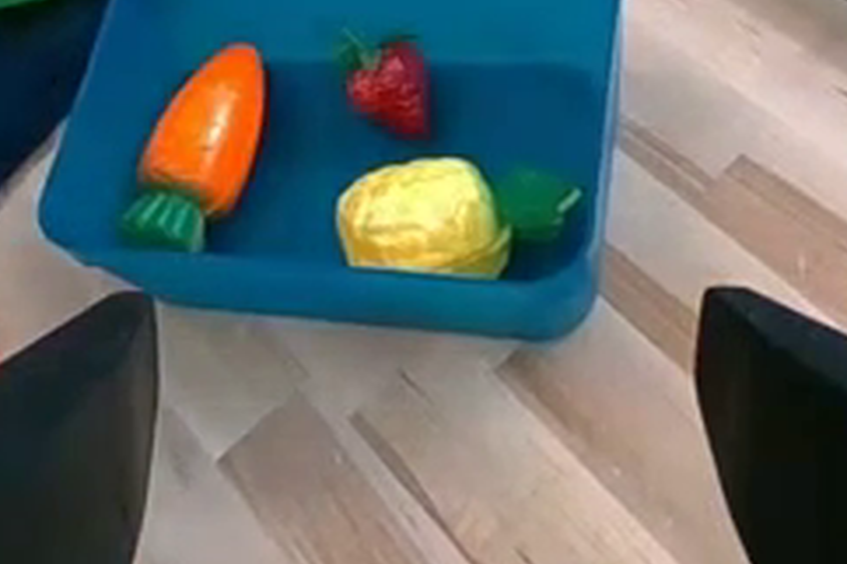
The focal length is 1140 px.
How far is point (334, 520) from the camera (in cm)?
36.9
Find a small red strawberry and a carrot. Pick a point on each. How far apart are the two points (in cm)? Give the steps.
Small red strawberry: pixel (386, 85), depth ≈ 41.3 cm
Carrot: pixel (197, 155), depth ≈ 41.4 cm
Difference in the image plane ≈ 7.3 cm
Depth difference = 41.4 - 41.3 = 0.1 cm
Distance = √(difference in the image plane² + depth difference²) = √(7.3² + 0.1²) = 7.3 cm
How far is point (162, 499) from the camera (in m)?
0.390
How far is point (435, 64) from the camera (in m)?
0.441
